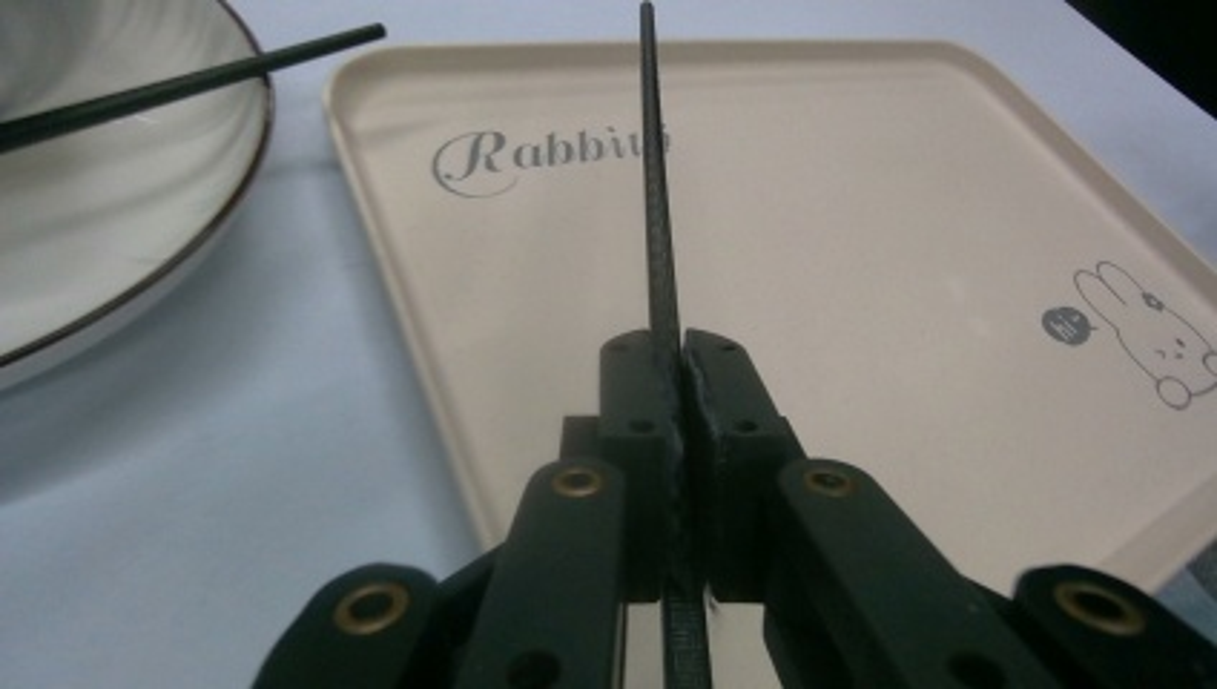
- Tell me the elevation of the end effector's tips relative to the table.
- 2.5 inches.
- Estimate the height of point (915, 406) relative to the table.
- 0.0 inches.
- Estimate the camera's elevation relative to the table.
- 6.1 inches.
